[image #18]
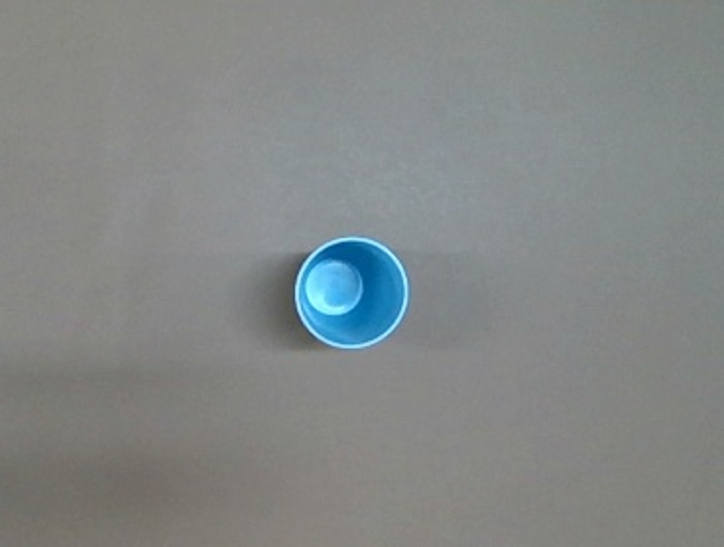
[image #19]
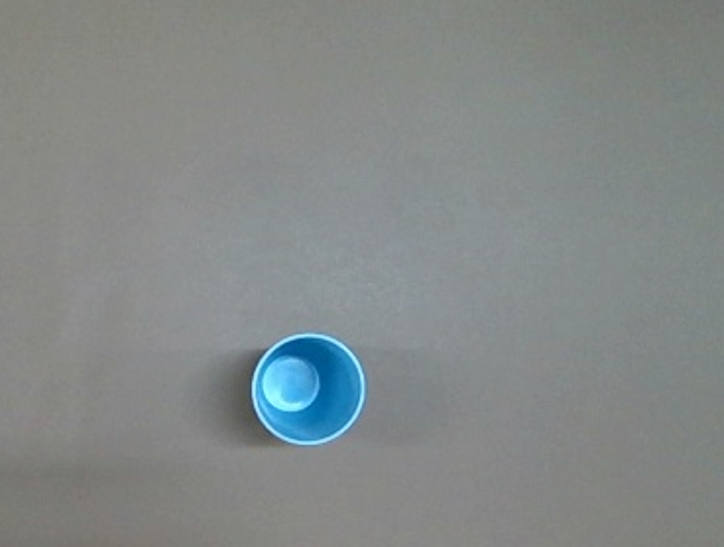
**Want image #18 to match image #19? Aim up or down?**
up

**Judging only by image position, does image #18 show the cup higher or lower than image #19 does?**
higher

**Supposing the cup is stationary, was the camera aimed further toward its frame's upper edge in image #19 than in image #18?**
yes

